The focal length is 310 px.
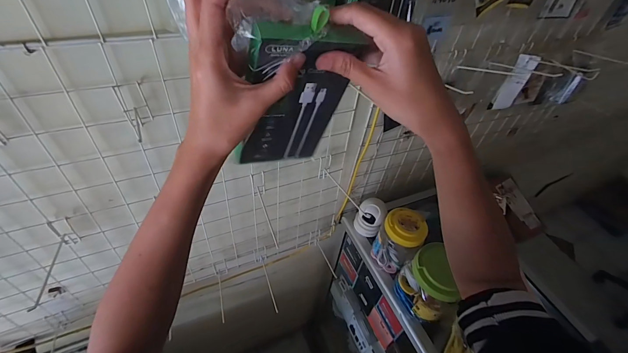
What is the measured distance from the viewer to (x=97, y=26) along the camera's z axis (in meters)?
0.374

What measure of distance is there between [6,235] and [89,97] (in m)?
0.295

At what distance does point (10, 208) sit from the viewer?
1.595ft

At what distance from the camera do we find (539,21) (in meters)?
0.644

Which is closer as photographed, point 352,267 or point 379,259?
point 379,259

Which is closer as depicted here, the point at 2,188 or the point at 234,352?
the point at 2,188

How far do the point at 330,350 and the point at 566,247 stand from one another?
1998 mm

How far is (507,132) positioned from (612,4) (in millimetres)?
381

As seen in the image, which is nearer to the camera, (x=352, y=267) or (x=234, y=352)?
(x=352, y=267)

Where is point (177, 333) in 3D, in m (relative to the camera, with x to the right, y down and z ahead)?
(-0.623, 0.715, 1.397)

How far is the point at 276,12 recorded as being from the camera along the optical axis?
0.733 feet

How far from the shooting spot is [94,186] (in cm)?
53.7

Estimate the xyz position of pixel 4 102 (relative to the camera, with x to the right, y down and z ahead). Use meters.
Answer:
(-0.397, -0.095, 0.392)

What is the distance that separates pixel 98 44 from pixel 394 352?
885 millimetres

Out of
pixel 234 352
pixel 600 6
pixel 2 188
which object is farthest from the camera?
pixel 234 352

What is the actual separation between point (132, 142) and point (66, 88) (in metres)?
0.120

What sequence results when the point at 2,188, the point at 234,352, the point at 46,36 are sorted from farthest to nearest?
1. the point at 234,352
2. the point at 2,188
3. the point at 46,36

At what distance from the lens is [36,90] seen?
0.393 m

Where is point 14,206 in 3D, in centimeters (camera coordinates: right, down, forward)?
(-47.6, 4.8, 48.7)

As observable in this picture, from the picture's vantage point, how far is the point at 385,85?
232 mm

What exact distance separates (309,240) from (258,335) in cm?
96.1

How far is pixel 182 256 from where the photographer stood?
0.284 meters

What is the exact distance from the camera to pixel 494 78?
0.721 m
